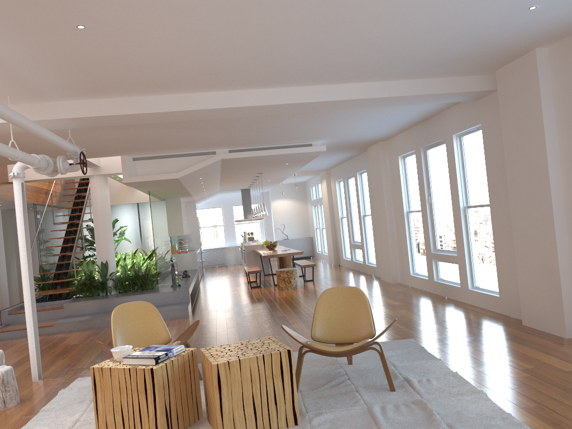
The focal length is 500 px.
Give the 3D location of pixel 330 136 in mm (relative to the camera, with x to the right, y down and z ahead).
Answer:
(731, -1292, 8155)

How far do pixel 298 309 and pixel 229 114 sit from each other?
3469 millimetres

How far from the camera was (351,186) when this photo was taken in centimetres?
1231

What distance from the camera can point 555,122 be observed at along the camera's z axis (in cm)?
477

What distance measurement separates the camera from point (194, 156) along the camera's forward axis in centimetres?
839

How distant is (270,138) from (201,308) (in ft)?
10.7

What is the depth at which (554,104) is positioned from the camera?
476 centimetres

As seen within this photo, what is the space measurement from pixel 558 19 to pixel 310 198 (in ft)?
43.7

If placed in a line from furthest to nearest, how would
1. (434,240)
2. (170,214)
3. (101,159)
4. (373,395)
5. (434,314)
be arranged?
1. (170,214)
2. (101,159)
3. (434,240)
4. (434,314)
5. (373,395)

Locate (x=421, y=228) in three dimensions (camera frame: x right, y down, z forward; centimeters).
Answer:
(228, 24, 835)

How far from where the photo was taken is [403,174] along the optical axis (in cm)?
884

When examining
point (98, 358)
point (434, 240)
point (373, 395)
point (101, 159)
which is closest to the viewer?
point (373, 395)

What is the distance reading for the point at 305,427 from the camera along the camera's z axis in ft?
10.7

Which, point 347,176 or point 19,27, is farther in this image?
point 347,176

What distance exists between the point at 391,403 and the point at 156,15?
310 centimetres

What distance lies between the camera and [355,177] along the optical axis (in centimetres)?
1163

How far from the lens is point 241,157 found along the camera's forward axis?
8.33 m

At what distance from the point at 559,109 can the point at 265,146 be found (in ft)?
15.8

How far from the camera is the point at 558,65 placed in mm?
4654

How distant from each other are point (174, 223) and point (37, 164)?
7833 mm

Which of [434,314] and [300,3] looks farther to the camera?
[434,314]

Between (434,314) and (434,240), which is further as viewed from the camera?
(434,240)

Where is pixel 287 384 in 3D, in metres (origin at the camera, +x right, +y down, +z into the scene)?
(0.01, 1.14, 3.33)
